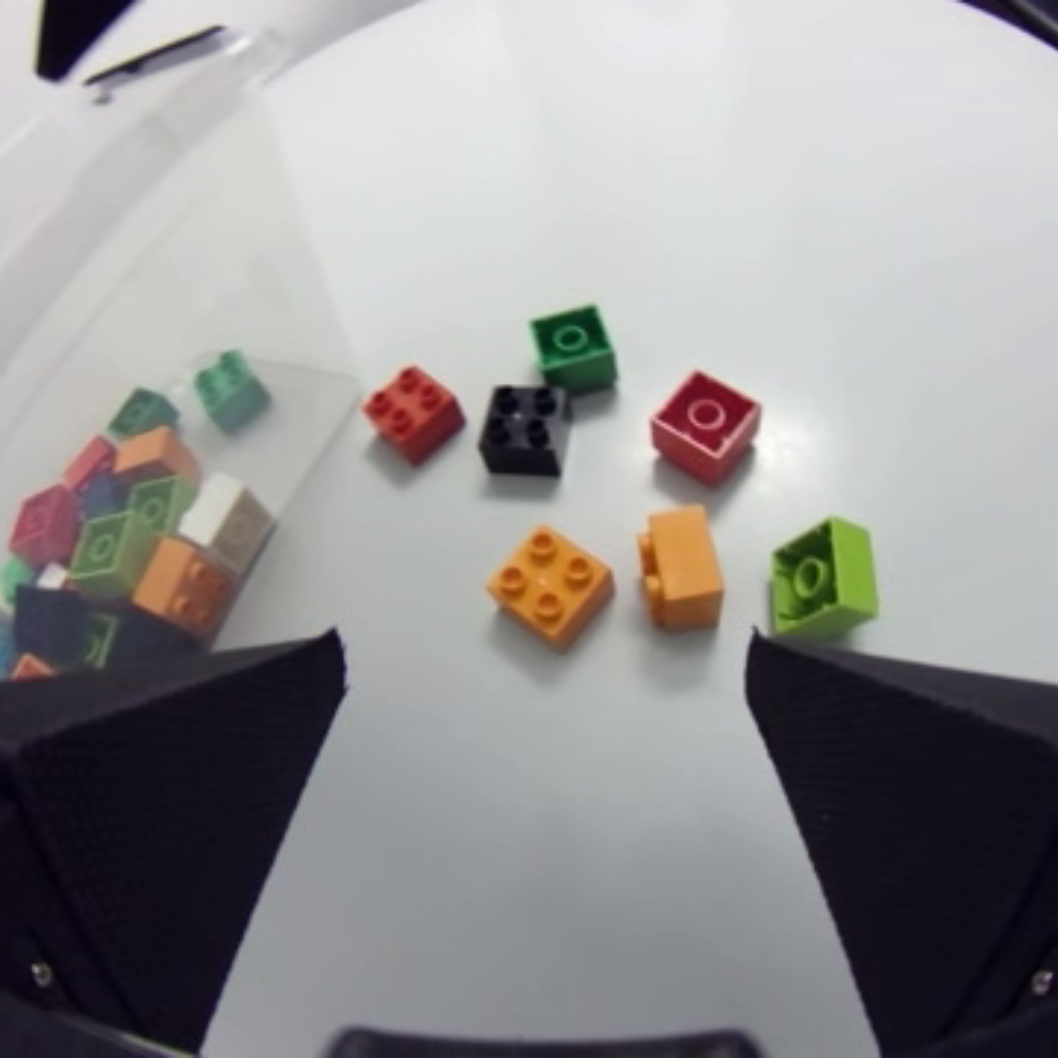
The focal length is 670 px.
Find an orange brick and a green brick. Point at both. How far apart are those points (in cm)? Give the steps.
Orange brick: pixel (553, 586), depth ≈ 22.5 cm
Green brick: pixel (821, 562), depth ≈ 20.3 cm
Difference in the image plane ≈ 8.8 cm
Depth difference = 22.5 - 20.3 = 2.2 cm
Total distance = √(difference in the image plane² + depth difference²) = √(8.8² + 2.2²) = 9.1 cm
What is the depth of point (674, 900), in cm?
17.7
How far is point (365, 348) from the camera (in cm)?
33.5
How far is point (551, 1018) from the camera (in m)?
0.161
